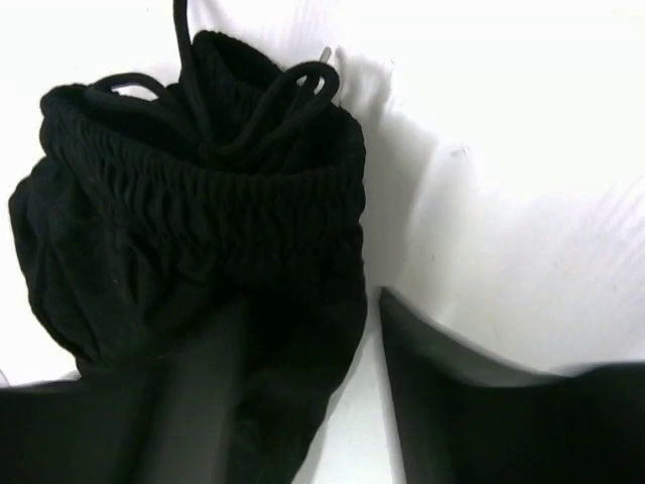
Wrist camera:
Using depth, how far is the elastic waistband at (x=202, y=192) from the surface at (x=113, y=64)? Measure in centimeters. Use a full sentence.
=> The Euclidean distance from the elastic waistband at (x=202, y=192) to the surface at (x=113, y=64) measures 14.4 centimetres.
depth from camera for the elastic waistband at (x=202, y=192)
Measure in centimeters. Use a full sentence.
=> Measured from the camera, the elastic waistband at (x=202, y=192) is 12.2 centimetres away.
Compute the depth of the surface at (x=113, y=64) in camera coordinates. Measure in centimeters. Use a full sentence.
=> The distance from the camera to the surface at (x=113, y=64) is 21.3 centimetres.
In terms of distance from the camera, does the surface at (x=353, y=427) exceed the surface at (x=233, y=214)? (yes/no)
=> yes
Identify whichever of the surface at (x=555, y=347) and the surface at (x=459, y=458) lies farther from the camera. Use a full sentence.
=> In this photo, of the surface at (x=555, y=347) and the surface at (x=459, y=458), the more distant one is the surface at (x=555, y=347).
